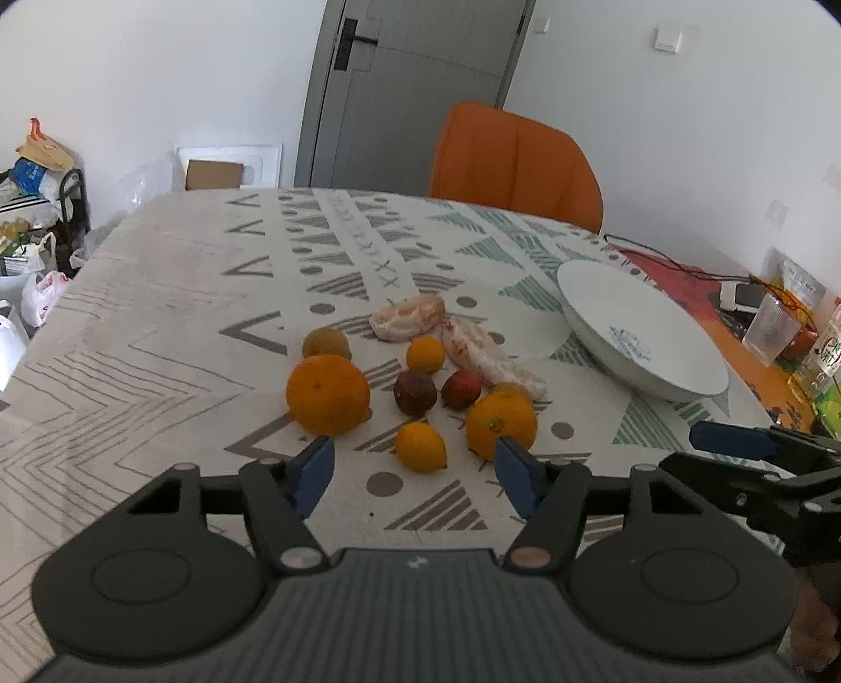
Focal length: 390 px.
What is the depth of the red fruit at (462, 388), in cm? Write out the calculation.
Real size ≈ 2.5 cm
Endpoints: (452, 410), (471, 372)
Size in pixels = √((471 − 452)² + (410 − 372)²) = 42 px
Depth = focal length × real size ÷ size in pixels = 390 × 2.5 ÷ 42 = 23.2 cm
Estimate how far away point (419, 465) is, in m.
0.190
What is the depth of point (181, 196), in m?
0.394
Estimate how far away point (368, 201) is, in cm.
47.3
